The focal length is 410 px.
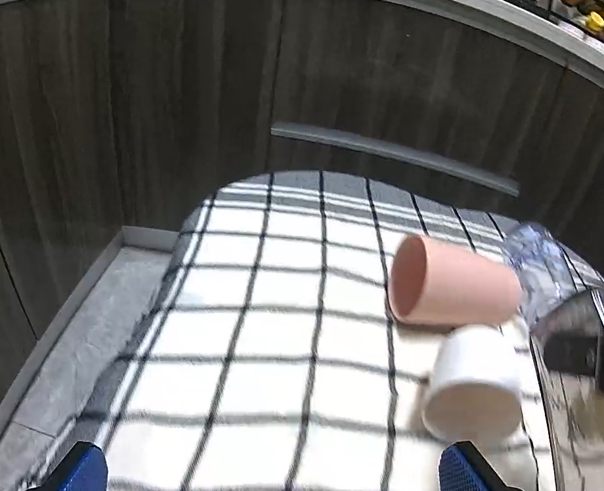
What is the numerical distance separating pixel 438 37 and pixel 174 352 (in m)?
0.761

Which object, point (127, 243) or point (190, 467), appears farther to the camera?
point (127, 243)

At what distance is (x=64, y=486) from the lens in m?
0.068

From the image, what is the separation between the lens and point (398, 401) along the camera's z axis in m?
0.265

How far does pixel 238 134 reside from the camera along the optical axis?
0.882 meters

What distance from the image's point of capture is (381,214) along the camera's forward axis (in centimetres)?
48.1

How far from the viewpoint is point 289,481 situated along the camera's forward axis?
204mm

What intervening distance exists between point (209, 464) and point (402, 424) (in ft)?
0.432

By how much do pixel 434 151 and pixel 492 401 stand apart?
0.731 meters

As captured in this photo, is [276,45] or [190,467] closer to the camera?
[190,467]

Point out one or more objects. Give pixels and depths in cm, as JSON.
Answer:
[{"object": "grey handle", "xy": [392, 154], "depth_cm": 86.2}, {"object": "white cup", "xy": [474, 387], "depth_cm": 21.3}, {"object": "pink cup", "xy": [452, 289], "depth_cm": 29.7}, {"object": "bare grey strip", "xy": [87, 337], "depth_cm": 83.9}]

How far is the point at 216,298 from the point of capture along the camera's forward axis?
1.049ft

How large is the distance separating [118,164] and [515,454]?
3.317 feet

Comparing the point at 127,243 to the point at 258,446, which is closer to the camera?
the point at 258,446

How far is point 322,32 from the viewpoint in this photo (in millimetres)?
735

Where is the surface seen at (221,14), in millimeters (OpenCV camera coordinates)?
(-151, -486, 726)

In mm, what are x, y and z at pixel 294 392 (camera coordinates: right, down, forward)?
(-5, 98, 258)

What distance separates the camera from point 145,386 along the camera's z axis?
0.786ft
